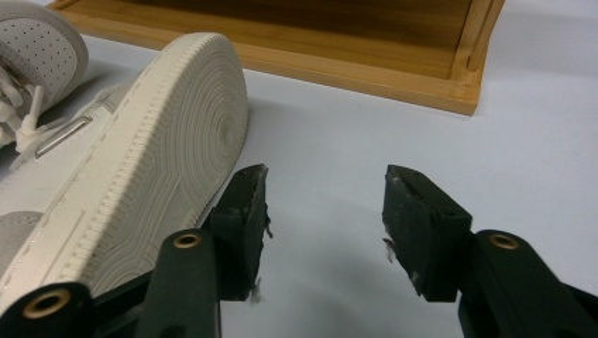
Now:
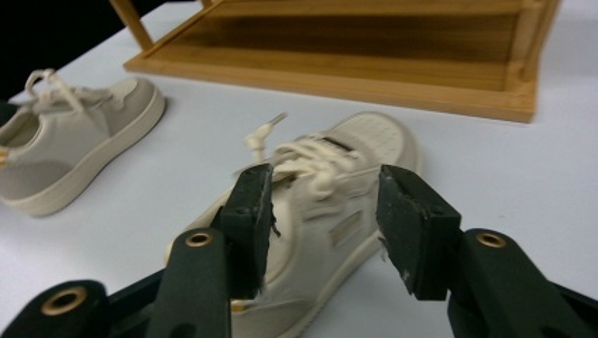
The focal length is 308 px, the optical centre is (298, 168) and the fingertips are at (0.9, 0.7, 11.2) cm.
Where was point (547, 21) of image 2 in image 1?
[497, 10]
